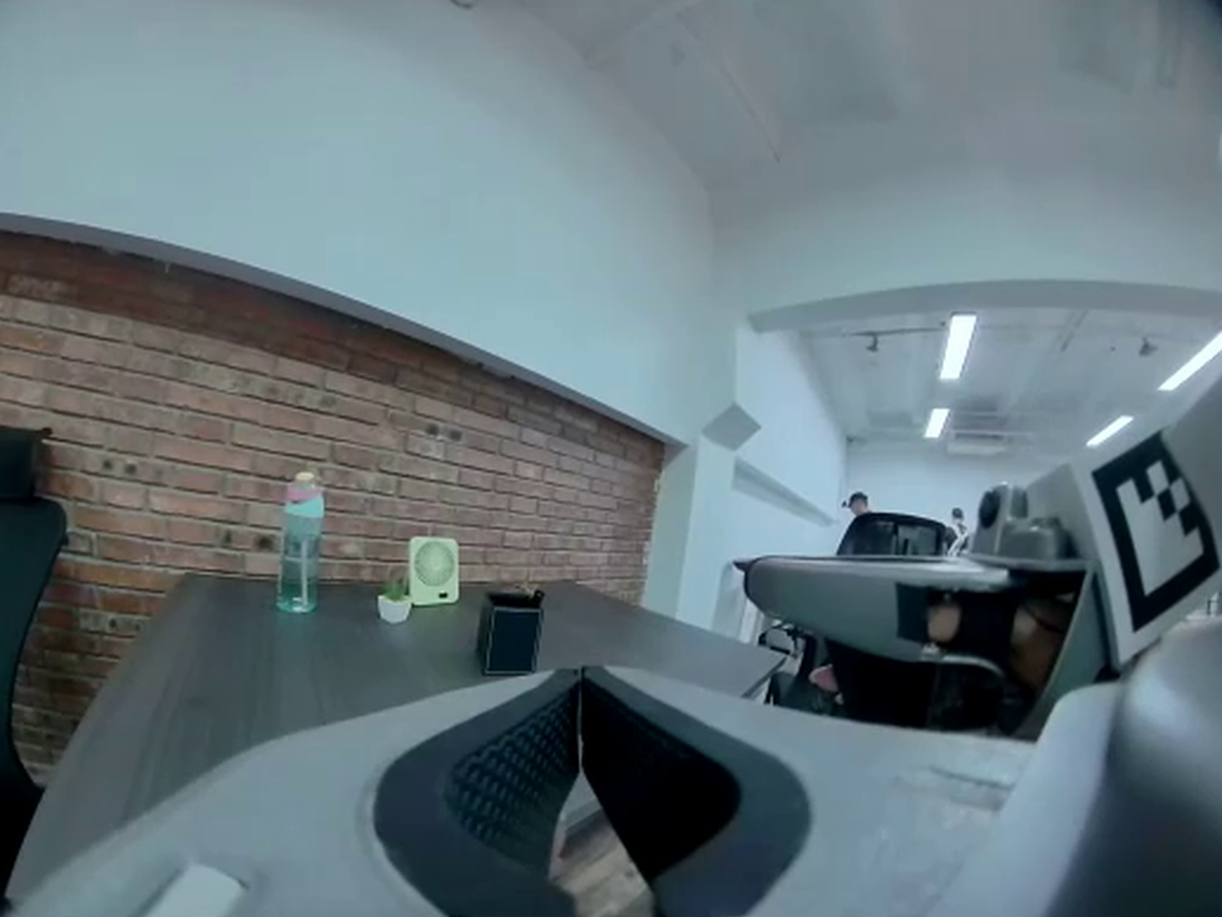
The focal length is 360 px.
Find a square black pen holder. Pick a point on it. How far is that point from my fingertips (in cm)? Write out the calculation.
Where the fingertips would meet: at (611, 657), depth ≈ 11.0 cm
Square black pen holder: at (509, 632), depth ≈ 54.9 cm
Ahead = object depth - fingertip depth = 54.9 - 11.0 = 43.9 cm
Right of the fingertips ≈ -13.3 cm
Down from the fingertips ≈ 17.2 cm
Total distance = √(ahead² + right² + down²) = √(43.9² + (-13.3)² + 17.2²) = 49.0 cm
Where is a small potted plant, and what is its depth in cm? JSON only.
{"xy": [393, 601], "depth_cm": 66.4}
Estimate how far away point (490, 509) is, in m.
1.119
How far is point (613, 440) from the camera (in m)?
1.499
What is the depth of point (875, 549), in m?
0.858
